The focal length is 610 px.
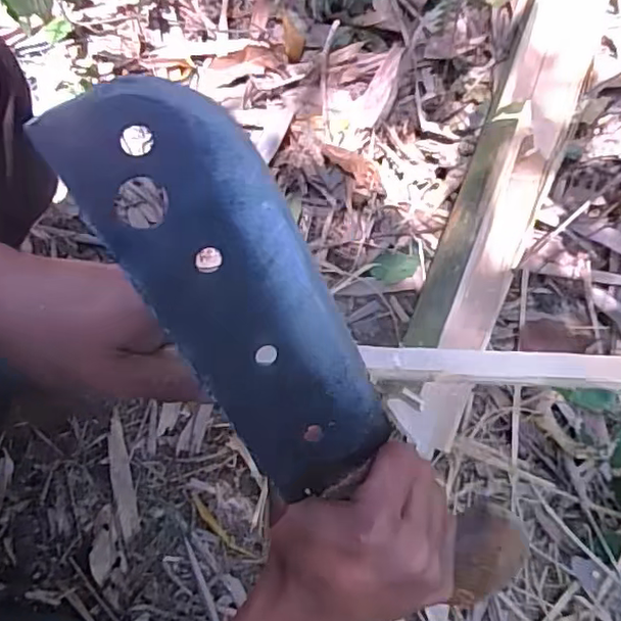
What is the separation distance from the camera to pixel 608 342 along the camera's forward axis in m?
0.85

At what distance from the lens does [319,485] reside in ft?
1.03

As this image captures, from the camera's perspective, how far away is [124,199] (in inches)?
8.92

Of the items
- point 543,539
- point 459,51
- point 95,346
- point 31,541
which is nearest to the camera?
point 95,346

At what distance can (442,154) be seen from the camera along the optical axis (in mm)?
834

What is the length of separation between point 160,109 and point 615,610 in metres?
0.82

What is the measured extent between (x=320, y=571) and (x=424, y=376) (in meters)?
0.11

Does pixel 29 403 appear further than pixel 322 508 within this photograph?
Yes

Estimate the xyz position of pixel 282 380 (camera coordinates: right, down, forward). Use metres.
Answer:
(-0.014, 0.033, 0.285)

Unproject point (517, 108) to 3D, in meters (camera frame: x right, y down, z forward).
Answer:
(0.253, -0.247, 0.782)

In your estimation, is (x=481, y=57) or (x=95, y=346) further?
(x=481, y=57)

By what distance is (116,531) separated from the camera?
67.2cm

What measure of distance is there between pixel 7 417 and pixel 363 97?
1.956 feet

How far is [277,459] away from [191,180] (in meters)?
0.14

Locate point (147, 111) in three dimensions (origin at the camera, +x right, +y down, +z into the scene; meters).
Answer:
(-0.059, -0.071, 0.218)

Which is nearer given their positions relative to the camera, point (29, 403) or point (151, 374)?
point (151, 374)

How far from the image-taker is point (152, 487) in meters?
0.69

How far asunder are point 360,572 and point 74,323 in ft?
0.60

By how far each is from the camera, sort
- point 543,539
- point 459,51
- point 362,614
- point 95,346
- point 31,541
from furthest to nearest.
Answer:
1. point 459,51
2. point 543,539
3. point 31,541
4. point 362,614
5. point 95,346

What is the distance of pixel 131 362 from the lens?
0.29 m

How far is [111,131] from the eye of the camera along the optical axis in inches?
8.49

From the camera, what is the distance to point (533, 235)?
0.84 metres

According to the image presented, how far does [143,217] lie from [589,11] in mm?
938
